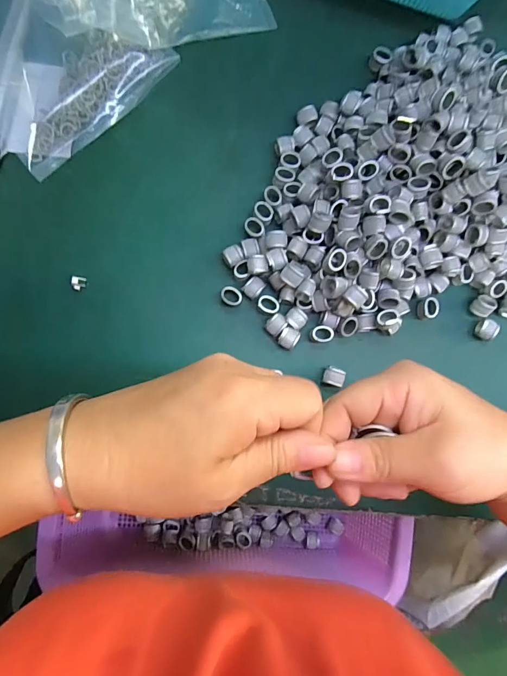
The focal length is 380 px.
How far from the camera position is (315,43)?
13.10 inches

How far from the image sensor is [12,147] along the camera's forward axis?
29.3 cm

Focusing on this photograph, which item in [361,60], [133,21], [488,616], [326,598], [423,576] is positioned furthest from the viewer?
[488,616]

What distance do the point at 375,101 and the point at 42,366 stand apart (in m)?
0.333

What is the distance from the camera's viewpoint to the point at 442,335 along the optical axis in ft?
1.044

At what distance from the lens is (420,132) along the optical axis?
288mm

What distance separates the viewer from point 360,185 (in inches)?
11.35

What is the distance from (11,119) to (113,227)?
0.349ft

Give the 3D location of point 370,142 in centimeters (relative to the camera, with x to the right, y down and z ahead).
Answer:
(8.8, -14.7, 28.9)

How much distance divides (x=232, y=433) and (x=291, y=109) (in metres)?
0.289

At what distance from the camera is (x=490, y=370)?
0.321 m

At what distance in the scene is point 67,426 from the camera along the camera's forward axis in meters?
0.156

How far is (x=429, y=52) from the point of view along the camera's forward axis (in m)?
0.313

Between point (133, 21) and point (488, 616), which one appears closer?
point (133, 21)

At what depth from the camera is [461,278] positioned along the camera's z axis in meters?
0.313

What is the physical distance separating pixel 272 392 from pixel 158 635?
0.131m

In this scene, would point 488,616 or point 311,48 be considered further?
point 488,616

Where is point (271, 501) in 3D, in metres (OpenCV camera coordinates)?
(0.014, 0.125, 0.294)

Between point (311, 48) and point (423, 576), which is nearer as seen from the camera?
point (311, 48)

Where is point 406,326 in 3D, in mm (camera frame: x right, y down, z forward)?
(124, -9, 312)

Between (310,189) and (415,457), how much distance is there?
0.684 feet

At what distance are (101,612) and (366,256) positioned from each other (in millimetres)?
272

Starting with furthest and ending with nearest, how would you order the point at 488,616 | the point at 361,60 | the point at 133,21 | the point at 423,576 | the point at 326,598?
1. the point at 488,616
2. the point at 423,576
3. the point at 361,60
4. the point at 133,21
5. the point at 326,598
